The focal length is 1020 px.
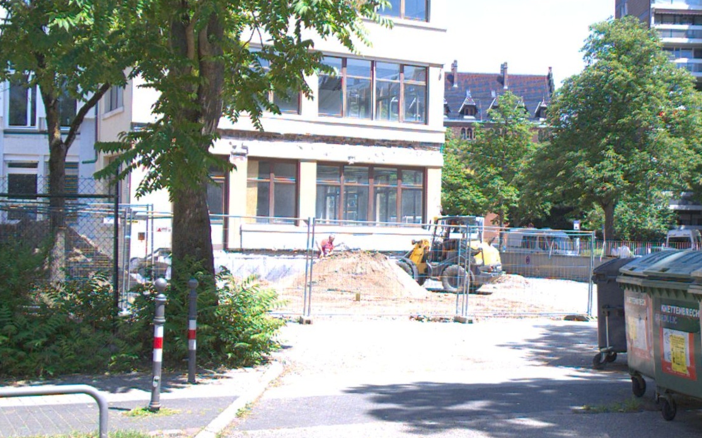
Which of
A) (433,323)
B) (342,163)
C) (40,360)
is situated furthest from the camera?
(342,163)

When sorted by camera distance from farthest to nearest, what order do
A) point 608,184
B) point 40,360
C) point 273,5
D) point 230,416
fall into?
point 608,184, point 40,360, point 273,5, point 230,416

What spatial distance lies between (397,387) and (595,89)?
140 feet

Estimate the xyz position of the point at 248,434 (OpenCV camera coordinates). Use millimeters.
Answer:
(-790, 1600, 7975)

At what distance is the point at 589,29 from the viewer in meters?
51.7

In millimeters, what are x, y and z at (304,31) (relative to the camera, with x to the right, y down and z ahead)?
(-451, -1735, 9904)

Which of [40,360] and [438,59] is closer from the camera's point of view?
[40,360]

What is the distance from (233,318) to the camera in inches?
478

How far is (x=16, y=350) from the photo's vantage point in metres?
10.8

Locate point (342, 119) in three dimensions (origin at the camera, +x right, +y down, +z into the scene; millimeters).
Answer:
(-346, -3860, 41655)

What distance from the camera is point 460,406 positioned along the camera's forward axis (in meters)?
9.49

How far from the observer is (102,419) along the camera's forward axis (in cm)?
847

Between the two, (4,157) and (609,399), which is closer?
(609,399)

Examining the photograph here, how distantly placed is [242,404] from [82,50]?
401cm

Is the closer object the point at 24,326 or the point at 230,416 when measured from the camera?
the point at 230,416

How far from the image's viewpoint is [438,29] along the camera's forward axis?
4351 cm

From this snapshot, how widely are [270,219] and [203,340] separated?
29.4 meters

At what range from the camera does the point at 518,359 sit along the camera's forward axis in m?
14.2

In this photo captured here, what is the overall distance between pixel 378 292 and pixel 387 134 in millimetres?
12960

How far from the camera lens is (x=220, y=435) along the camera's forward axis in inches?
308

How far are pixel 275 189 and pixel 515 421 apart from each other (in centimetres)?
3613

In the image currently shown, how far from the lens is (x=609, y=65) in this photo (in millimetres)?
50284

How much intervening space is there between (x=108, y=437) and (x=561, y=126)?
155ft
